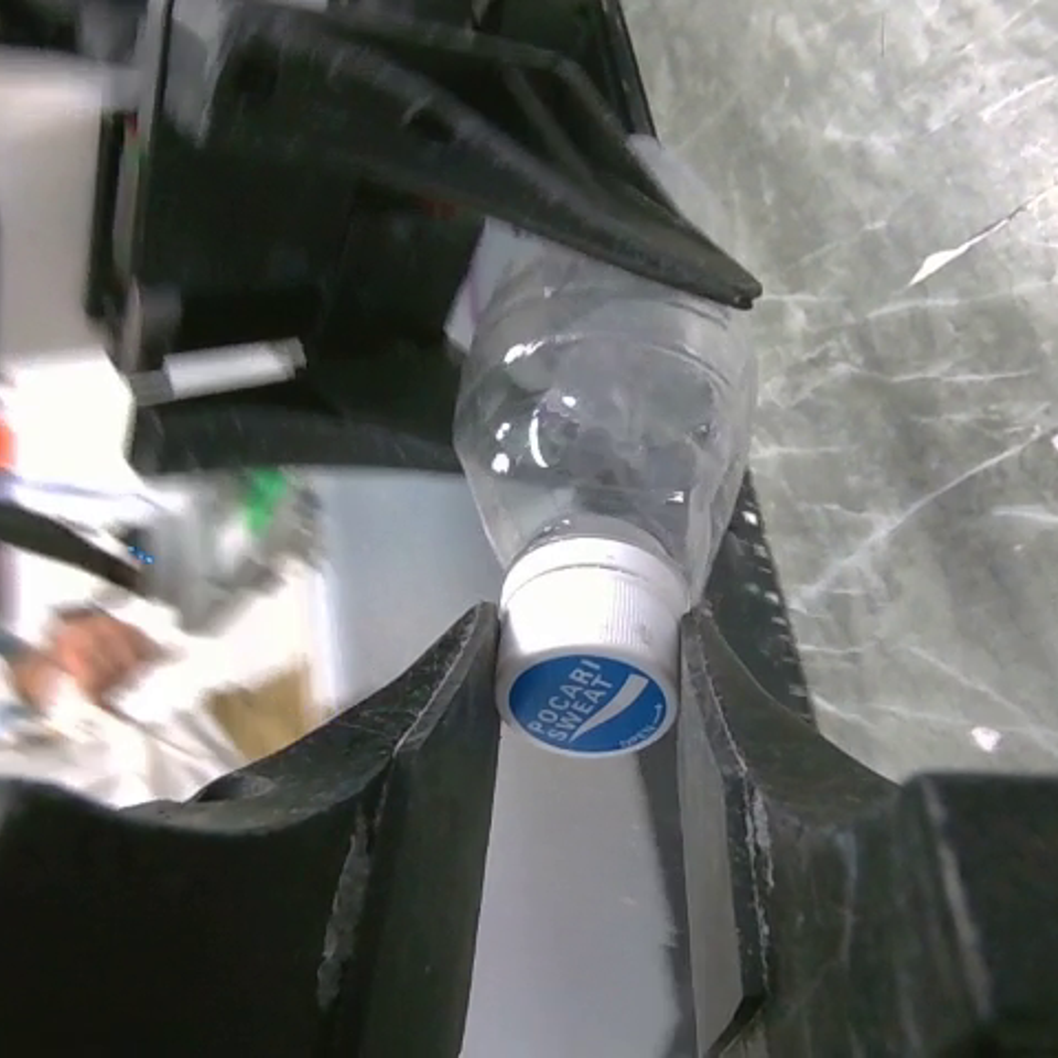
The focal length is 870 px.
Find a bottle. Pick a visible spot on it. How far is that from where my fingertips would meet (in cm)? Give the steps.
Where the fingertips would meet: at (589, 632), depth ≈ 14.9 cm
Bottle: at (607, 397), depth ≈ 17.5 cm
Ahead = object depth − fingertip depth = 17.5 − 14.9 = 2.6 cm
Right of the fingertips ≈ 0.3 cm
Down from the fingertips ≈ -4.4 cm
Straight-line distance = √(ahead² + right² + down²) = √(2.6² + 0.3² + (-4.4)²) = 5.1 cm
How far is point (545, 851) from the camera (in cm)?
51.0
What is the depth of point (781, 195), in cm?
39.2
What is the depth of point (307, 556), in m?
0.846
